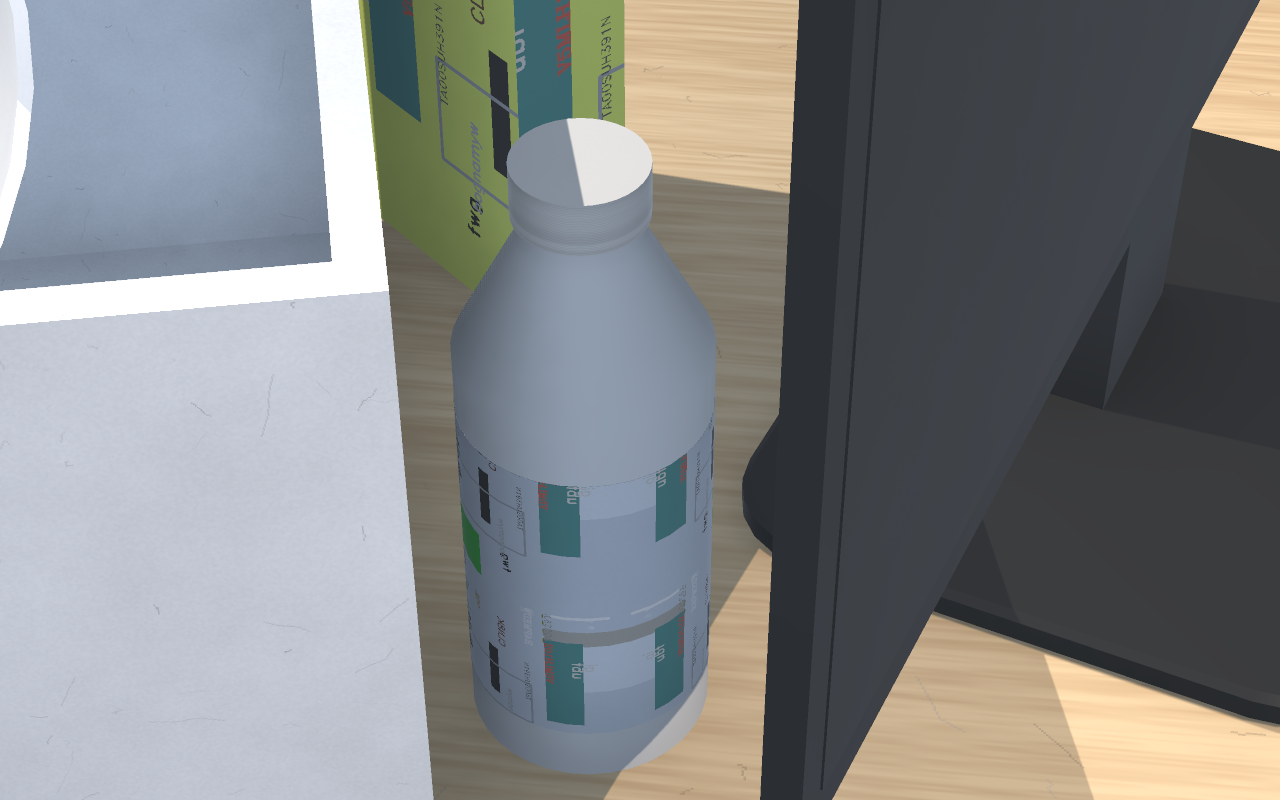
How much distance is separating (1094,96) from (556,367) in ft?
0.404

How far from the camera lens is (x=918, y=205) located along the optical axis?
1.305 feet

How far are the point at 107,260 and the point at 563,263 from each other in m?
0.266

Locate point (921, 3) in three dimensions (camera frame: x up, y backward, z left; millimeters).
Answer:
(57, -365, -40)

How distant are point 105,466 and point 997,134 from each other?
16.0 centimetres

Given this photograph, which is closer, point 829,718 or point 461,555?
point 829,718

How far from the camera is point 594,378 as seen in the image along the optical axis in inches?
20.93

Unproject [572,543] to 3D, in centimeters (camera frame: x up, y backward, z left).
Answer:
(-3.1, -55.7, 1.5)

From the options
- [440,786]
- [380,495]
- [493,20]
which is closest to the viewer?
[380,495]

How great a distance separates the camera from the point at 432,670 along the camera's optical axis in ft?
2.083

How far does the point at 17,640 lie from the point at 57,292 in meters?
0.074

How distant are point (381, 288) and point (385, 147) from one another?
13.76 inches

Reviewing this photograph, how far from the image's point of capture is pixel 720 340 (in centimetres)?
72.8

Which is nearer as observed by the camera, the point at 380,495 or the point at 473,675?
the point at 380,495

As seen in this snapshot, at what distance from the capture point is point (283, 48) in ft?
2.343

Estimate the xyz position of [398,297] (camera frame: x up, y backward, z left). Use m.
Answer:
(0.030, -0.742, 0.070)

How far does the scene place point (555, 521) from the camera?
21.78 inches

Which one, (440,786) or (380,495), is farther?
(440,786)

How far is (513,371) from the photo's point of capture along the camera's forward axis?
0.535 metres

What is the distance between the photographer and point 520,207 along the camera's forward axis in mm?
520

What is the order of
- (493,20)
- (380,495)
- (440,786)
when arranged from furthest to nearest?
1. (493,20)
2. (440,786)
3. (380,495)

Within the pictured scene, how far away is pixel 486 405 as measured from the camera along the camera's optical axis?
54.1cm

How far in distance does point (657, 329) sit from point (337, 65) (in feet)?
0.374
